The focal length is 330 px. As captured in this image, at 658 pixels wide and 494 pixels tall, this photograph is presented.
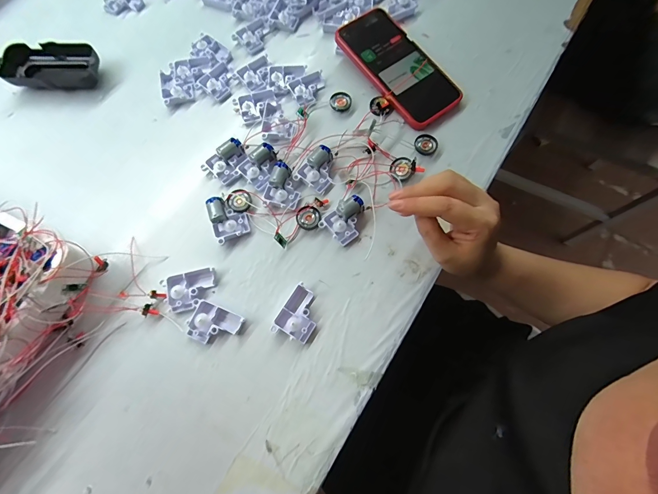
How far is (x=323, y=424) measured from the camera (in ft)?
0.95

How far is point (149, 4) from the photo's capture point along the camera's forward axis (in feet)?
1.51

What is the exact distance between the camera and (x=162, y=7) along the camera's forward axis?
0.46m

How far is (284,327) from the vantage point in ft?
1.01

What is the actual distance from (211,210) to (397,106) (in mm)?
243

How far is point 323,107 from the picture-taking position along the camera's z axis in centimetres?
39.5

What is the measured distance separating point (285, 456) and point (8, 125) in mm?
496

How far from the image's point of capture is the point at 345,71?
41.4cm

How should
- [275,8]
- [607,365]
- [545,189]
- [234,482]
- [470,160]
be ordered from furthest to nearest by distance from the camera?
[545,189]
[275,8]
[470,160]
[234,482]
[607,365]

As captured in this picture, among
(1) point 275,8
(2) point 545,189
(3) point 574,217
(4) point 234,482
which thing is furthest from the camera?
(3) point 574,217

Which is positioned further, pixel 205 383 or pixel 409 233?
pixel 409 233

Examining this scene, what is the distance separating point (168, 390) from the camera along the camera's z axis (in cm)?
29.7

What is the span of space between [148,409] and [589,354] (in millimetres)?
365

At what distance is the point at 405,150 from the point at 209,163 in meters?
0.22

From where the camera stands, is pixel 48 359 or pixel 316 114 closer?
pixel 48 359

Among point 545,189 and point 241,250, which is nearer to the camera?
point 241,250

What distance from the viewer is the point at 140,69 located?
42.3cm

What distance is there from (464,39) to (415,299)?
19.93 inches

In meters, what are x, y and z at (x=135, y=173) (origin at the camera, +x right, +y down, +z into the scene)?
(-0.224, -0.085, 0.377)

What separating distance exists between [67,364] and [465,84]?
30.67 inches

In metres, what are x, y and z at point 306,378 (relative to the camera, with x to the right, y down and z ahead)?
(-0.021, 0.121, 0.301)

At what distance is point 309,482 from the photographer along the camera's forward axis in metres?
0.27

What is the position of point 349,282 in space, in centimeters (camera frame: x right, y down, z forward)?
(2.1, 3.6, 33.1)
